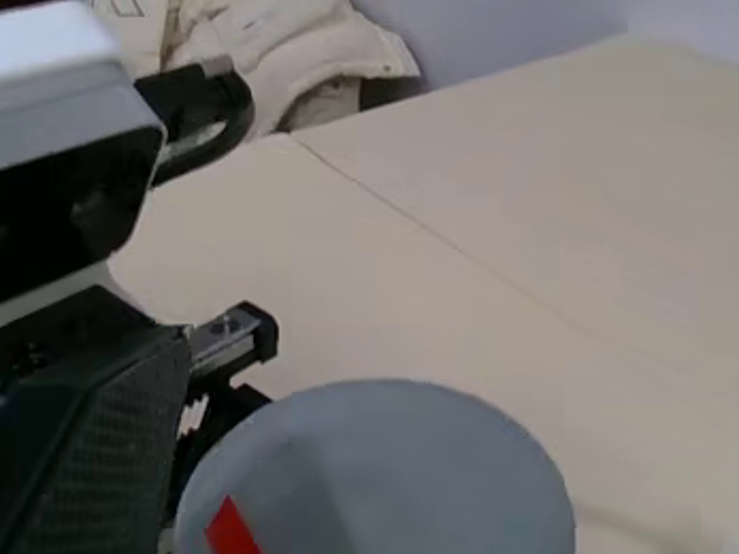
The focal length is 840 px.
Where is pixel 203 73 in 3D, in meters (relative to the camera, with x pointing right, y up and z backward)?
(-0.034, 0.041, -0.172)

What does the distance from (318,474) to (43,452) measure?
46 millimetres

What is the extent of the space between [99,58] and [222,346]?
0.239 ft

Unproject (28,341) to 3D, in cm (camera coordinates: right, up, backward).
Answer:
(-6.5, -1.2, -16.2)

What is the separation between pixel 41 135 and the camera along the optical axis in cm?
12.8

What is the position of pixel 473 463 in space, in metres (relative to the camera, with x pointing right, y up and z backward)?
(0.013, -0.024, -0.108)

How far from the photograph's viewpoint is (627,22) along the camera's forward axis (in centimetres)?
83.9

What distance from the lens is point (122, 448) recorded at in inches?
3.21

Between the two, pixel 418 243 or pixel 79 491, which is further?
pixel 418 243

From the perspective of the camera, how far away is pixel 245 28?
3.640 ft

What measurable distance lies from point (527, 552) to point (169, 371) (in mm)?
46

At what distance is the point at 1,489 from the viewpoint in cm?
6.6

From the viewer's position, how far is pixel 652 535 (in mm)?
307

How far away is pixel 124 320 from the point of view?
6.74 inches

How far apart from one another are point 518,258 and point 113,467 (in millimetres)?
423

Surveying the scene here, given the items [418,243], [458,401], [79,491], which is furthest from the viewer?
[418,243]

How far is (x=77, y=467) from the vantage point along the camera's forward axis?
0.071 metres

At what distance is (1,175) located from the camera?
0.124 metres

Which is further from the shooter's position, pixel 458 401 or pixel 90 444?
pixel 458 401

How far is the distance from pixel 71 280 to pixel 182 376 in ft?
0.269

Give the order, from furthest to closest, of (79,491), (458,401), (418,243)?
(418,243), (458,401), (79,491)

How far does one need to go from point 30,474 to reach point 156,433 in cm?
2.5
